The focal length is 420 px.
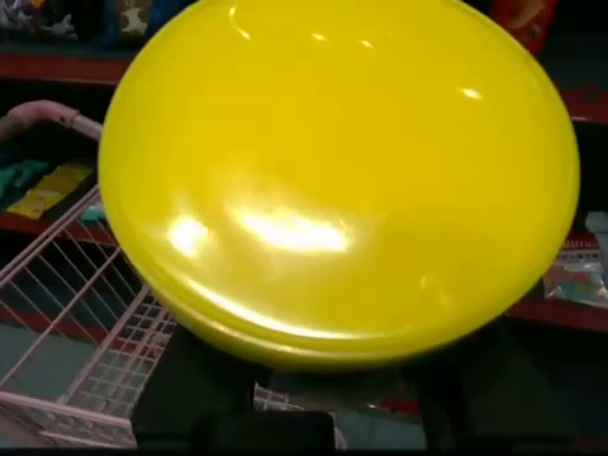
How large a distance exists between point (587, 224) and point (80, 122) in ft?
3.304

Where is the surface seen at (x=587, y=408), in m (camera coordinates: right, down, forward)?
(0.721, 0.460, 1.054)

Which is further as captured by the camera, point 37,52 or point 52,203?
point 52,203

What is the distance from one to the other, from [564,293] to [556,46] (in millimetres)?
457

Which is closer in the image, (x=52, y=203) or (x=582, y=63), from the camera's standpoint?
(x=582, y=63)

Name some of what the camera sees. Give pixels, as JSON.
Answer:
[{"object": "yellow lid", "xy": [333, 177]}]

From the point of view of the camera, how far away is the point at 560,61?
25.71 inches

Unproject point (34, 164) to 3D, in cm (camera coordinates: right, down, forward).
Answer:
(-77.2, -18.3, 116.7)

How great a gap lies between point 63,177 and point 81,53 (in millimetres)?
487

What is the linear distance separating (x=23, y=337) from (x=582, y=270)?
1603mm

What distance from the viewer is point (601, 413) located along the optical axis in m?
1.045

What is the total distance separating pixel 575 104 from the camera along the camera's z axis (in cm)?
56.1

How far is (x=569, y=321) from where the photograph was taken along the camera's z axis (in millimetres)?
804

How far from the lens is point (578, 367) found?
44.04 inches

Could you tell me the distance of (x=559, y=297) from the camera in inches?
32.05

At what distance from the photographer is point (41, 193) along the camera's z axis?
3.520 feet

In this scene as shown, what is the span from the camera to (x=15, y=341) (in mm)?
1357
